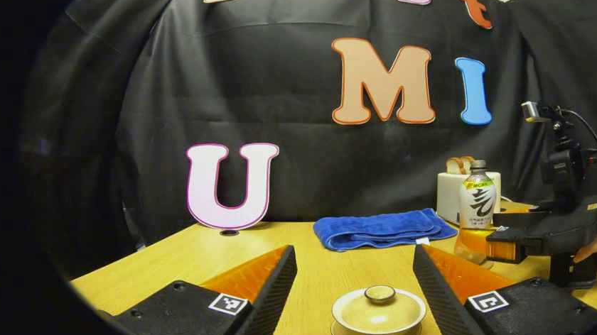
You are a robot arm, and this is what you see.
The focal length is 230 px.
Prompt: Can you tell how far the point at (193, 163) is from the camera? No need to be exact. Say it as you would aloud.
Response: Seven hundred twenty-one millimetres

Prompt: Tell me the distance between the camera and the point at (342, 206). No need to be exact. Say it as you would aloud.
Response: Seven hundred sixty-eight millimetres

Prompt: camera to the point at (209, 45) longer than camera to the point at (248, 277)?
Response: Yes

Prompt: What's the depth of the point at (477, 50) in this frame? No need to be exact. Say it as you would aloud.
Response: Six hundred seventy-four millimetres

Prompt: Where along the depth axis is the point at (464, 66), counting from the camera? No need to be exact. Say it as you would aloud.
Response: Six hundred seventy-five millimetres

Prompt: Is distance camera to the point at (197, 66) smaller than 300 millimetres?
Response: No

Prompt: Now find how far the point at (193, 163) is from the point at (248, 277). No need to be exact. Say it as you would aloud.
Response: Six hundred ninety-five millimetres

